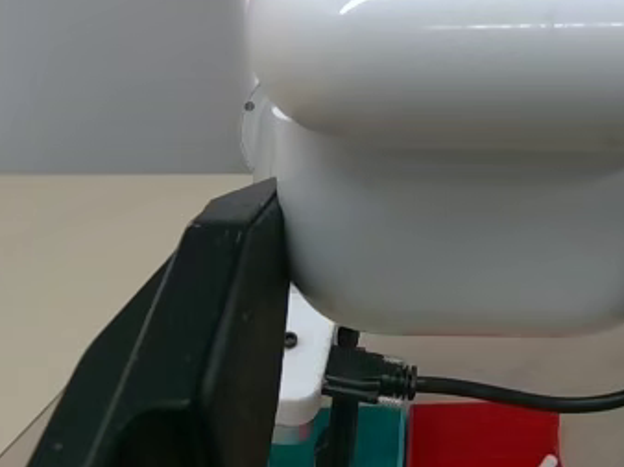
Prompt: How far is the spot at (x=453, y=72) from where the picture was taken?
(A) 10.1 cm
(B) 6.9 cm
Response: B

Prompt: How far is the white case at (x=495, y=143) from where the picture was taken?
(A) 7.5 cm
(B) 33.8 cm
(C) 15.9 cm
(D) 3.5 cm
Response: A

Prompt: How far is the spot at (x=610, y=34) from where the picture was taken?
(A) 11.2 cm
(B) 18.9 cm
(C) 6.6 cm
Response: C

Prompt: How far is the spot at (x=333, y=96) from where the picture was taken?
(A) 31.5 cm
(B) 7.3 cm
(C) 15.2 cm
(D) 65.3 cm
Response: B

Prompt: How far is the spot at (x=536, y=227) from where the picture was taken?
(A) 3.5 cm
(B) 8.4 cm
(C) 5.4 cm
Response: B

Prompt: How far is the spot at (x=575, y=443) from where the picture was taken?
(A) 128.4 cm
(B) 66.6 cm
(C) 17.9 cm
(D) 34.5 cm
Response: D

